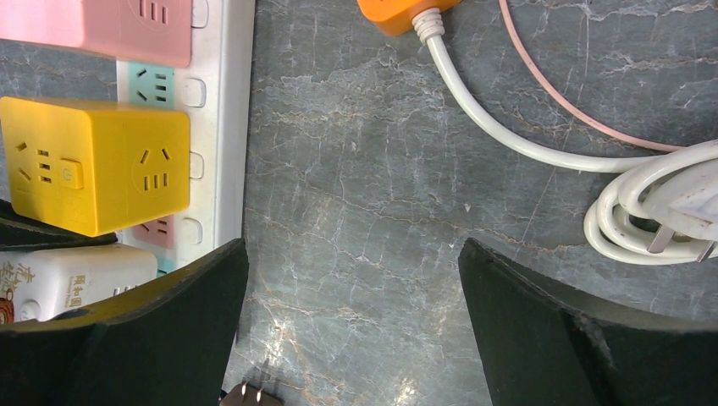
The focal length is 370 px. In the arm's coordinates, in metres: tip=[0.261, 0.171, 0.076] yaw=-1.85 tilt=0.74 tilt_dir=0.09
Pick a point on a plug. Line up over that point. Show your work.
Plug: pixel (682, 202)
Spot straight below the gripper: (391, 209)
Gap right in the picture ≈ 0.123 m
Gap up in the picture ≈ 0.019 m
Picture right, in the arm's axes = (cos(yaw), sin(yaw)) = (cos(-1.85), sin(-1.85)) = (-0.276, -0.961)
Picture up, in the arm's axes = (-sin(yaw), cos(yaw)) = (0.961, -0.276)
Move = gap right × picture right + gap up × picture up = 0.123 × (-0.276, -0.961) + 0.019 × (0.961, -0.276) = (-0.016, -0.123) m
New position = tip + move = (0.261, 0.171) + (-0.016, -0.123) = (0.245, 0.048) m
Distance to move = √((-0.016)² + (-0.123)²) = 0.124 m
Lined up before the move (within 0.02 m)? 0.124 ≥ 0.02, so no
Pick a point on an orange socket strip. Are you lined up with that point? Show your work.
Orange socket strip: pixel (389, 20)
Spot straight below the gripper: (391, 209)
Gap right in the picture ≈ 0.003 m
Gap up in the picture ≈ 0.095 m
Picture right, in the arm's axes = (cos(yaw), sin(yaw)) = (cos(-1.85), sin(-1.85)) = (-0.276, -0.961)
Picture up, in the arm's axes = (-sin(yaw), cos(yaw)) = (0.961, -0.276)
Move = gap right × picture right + gap up × picture up = 0.003 × (-0.276, -0.961) + 0.095 × (0.961, -0.276) = (0.090, -0.029) m
New position = tip + move = (0.261, 0.171) + (0.090, -0.029) = (0.351, 0.142) m
Distance to move = √(0.090² + (-0.029)²) = 0.095 m
Lined up (within 0.02 m)? 0.095 ≥ 0.02, so no
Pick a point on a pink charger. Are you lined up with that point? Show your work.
Pink charger: pixel (135, 30)
Spot straight below the gripper: (391, 209)
Gap right in the picture ≈ -0.105 m
Gap up in the picture ≈ 0.091 m
Picture right, in the arm's axes = (cos(yaw), sin(yaw)) = (cos(-1.85), sin(-1.85)) = (-0.276, -0.961)
Picture up, in the arm's axes = (-sin(yaw), cos(yaw)) = (0.961, -0.276)
Move = gap right × picture right + gap up × picture up = -0.105 × (-0.276, -0.961) + 0.091 × (0.961, -0.276) = (0.116, 0.076) m
New position = tip + move = (0.261, 0.171) + (0.116, 0.076) = (0.377, 0.247) m
Distance to move = √(0.116² + 0.076²) = 0.139 m
Lined up (within 0.02 m)? 0.139 ≥ 0.02, so no
